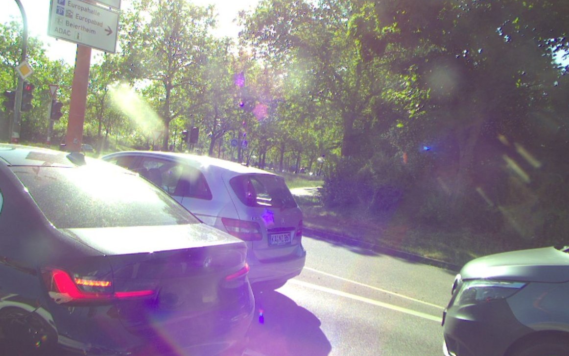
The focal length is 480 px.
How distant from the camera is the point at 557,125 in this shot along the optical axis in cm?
1590

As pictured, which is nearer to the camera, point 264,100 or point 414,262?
point 414,262

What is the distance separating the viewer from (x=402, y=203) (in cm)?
1618

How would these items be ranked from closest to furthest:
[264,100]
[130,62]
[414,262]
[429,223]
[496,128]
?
[414,262], [429,223], [496,128], [264,100], [130,62]

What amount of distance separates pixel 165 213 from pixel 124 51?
32828 millimetres

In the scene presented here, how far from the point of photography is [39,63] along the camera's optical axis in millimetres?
38920

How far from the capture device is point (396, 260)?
11.3 m

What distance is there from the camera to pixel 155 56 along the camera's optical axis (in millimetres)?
32889

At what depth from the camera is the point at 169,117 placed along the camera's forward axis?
35.0 m

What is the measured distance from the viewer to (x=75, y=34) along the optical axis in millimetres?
12429

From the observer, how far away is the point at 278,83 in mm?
32314

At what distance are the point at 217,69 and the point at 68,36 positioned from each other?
20.4 m

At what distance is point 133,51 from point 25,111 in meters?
21.8

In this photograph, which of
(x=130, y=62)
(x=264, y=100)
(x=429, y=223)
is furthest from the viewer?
(x=130, y=62)

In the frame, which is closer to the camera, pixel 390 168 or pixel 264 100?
pixel 390 168

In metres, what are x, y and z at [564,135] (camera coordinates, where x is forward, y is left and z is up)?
(15.74, -8.65, 1.29)

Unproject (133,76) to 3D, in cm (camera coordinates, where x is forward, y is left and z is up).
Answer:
(3249, 1041, 670)

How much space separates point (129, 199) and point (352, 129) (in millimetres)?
32186

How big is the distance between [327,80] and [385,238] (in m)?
21.3

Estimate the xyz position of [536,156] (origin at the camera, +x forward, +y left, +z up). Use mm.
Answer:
(15338, -7613, 633)

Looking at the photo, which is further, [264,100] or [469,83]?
[264,100]

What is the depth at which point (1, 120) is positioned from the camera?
7191 cm

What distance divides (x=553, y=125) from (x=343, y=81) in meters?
18.1
